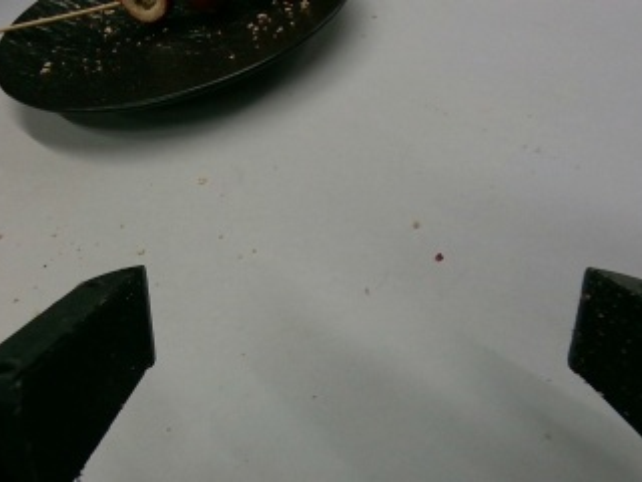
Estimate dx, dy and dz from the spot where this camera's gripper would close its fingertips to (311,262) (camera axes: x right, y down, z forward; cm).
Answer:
(-1.2, 0.1, 3.9)

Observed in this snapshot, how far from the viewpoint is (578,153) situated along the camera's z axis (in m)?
0.164

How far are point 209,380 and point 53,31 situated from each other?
0.838 ft

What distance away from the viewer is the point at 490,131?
179 millimetres

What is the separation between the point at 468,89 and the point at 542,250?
0.301ft

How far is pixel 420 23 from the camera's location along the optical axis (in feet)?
0.783

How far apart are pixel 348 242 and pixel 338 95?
8.9 cm

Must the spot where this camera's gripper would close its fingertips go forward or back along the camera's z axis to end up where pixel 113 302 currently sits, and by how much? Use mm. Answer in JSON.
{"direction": "back", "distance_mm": 37}

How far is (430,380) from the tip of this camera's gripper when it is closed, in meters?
0.040

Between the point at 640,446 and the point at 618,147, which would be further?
the point at 618,147

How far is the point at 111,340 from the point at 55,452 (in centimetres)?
1.9

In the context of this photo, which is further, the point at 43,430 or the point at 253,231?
the point at 253,231

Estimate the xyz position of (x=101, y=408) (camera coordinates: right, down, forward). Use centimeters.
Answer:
(-3.6, 2.8, 7.1)

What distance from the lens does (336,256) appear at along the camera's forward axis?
0.498 ft

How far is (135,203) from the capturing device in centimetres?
18.4

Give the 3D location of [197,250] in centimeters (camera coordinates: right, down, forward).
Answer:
(-4.6, 0.3, 16.3)

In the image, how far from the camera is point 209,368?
133 millimetres

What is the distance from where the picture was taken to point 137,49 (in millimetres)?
250

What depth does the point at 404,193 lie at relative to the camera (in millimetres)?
165

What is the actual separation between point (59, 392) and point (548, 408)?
11.0cm

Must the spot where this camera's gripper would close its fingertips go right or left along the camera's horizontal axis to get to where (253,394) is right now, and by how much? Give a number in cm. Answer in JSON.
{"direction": "left", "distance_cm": 2.8}

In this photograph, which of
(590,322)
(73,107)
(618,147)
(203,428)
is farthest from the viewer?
(73,107)

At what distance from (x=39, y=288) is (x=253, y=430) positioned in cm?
10.4

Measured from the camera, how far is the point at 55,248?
0.573 feet

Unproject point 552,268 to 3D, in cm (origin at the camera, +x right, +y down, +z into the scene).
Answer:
(7.3, 0.8, 13.6)

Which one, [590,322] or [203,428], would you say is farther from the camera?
[203,428]

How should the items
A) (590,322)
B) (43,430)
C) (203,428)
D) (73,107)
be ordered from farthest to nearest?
1. (73,107)
2. (203,428)
3. (590,322)
4. (43,430)
